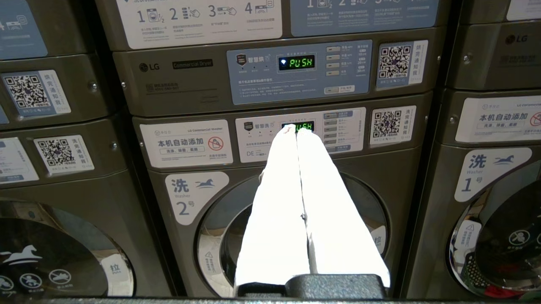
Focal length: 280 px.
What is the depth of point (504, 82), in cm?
57.8
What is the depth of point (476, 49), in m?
0.56
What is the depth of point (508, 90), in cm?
58.6
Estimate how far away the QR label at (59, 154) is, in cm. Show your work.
True size ≈ 10.0 cm
Opposite edges: (41, 157), (88, 151)
Size in pixels = √((88 - 41)² + (157 - 151)²) = 47 px
Distance from the camera = focal length × true size / size in pixels = 280 × 10.0 / 47 = 59.6 cm
